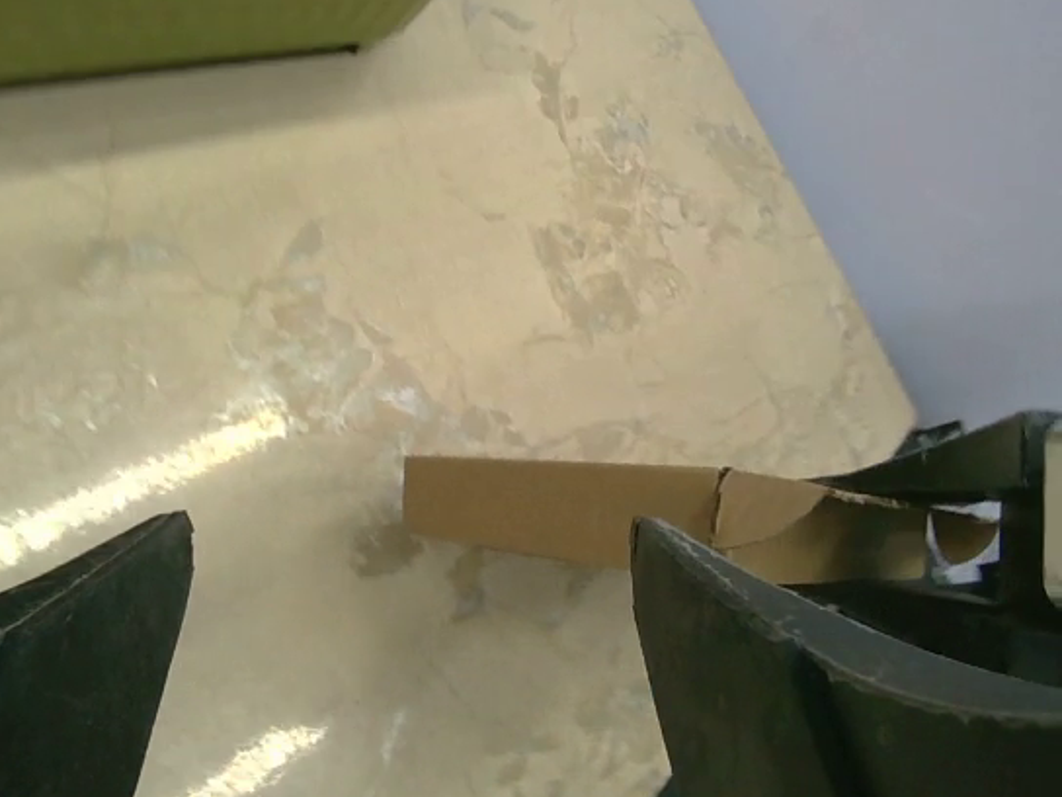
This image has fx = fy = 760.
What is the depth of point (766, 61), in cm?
73.9
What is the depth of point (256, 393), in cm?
32.9
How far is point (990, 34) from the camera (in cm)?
62.0
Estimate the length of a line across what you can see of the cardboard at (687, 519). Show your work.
Physical size ~ 21.9 cm
Edges: (404, 493), (985, 547)
Size in pixels = sqrt((985 - 404)**2 + (547 - 493)**2) = 584 px
